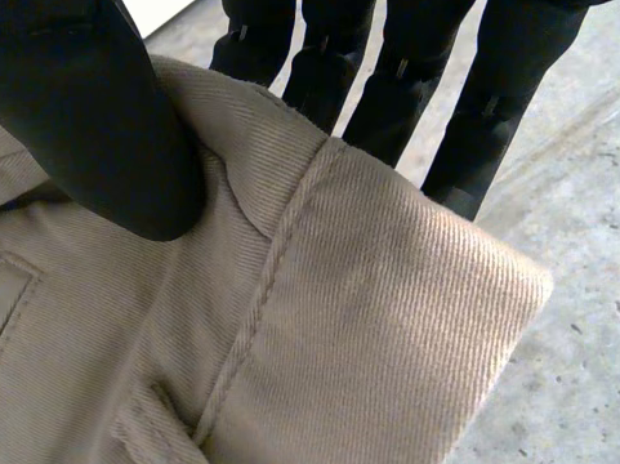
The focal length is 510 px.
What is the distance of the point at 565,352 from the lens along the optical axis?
53.0cm

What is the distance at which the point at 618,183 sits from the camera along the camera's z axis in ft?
1.93

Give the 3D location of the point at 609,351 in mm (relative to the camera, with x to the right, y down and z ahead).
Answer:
(298, 120, 522)

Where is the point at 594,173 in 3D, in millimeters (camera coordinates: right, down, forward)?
(320, -65, 599)

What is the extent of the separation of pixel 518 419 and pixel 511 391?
2.8cm

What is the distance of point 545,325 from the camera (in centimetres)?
54.4

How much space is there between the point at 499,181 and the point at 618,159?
0.13 m

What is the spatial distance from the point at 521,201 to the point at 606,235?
0.302 feet

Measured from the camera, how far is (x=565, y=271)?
56.2 cm

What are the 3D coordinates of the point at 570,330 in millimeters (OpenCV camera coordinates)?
(267, 102, 537)

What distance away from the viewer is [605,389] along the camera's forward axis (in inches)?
20.03

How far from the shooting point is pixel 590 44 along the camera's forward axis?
666 millimetres

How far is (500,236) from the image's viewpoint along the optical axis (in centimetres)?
59.1

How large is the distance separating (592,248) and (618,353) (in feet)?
0.37

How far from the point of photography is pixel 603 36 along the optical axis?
666 mm

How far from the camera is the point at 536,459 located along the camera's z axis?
0.49 m

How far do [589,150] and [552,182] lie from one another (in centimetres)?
5.8
